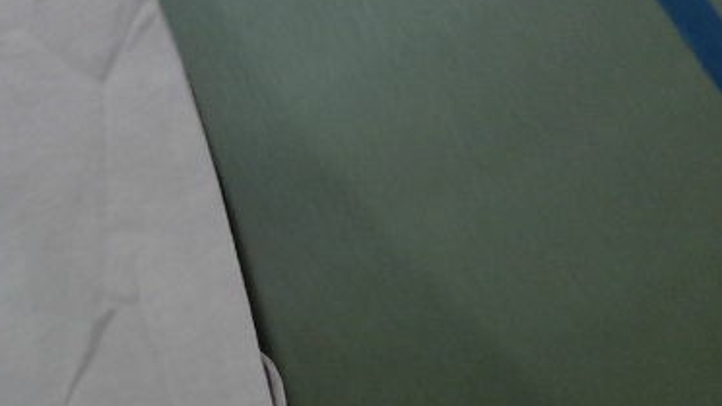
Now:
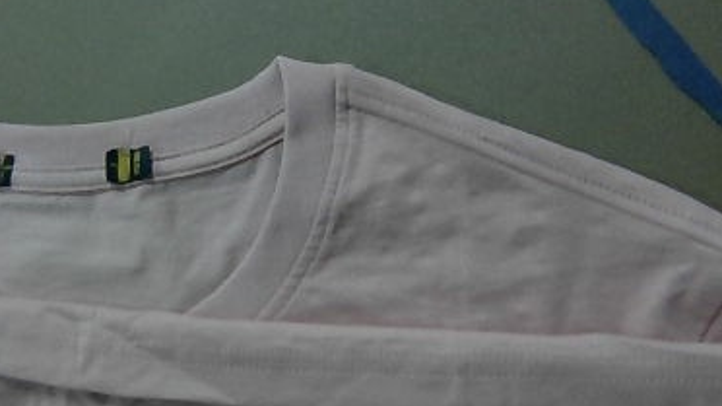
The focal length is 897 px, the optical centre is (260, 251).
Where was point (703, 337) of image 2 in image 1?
out of view
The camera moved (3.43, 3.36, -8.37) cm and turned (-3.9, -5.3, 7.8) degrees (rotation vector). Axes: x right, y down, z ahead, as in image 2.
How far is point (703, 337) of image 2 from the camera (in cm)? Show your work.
In image 1: out of view, so can't triangulate
Depth: about 26.2 cm
